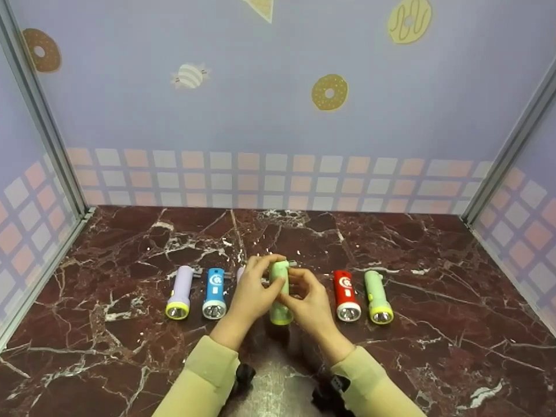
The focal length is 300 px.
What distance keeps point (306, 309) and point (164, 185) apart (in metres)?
0.578

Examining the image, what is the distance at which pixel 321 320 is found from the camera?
0.518 m

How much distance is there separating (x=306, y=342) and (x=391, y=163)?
55.5 centimetres

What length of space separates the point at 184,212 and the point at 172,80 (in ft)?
1.188

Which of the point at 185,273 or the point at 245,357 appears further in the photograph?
the point at 185,273

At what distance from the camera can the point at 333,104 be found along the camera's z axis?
30.38 inches

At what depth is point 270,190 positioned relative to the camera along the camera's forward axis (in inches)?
35.95

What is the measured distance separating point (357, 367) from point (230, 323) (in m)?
0.209

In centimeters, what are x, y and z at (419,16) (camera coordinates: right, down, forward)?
(29.8, -40.7, 67.7)

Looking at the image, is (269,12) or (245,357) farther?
(269,12)

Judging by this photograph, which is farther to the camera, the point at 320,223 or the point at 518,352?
the point at 320,223

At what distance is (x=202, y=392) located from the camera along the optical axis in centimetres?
43.4

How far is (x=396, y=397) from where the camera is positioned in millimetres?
468

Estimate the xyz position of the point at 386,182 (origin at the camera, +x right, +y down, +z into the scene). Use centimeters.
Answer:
(31.8, -7.7, 92.9)

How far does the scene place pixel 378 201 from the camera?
97.1 centimetres

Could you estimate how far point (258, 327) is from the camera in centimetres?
62.3

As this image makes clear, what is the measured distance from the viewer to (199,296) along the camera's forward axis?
0.667 metres

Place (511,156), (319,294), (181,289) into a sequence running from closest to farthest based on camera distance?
(319,294), (181,289), (511,156)

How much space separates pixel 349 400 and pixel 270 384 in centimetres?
14.0

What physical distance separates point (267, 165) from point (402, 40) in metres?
0.428

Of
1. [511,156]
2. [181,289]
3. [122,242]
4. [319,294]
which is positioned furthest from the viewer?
[511,156]

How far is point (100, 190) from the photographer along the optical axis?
0.874 m

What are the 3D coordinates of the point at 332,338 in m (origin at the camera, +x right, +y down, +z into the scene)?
(0.089, 0.213, 0.503)
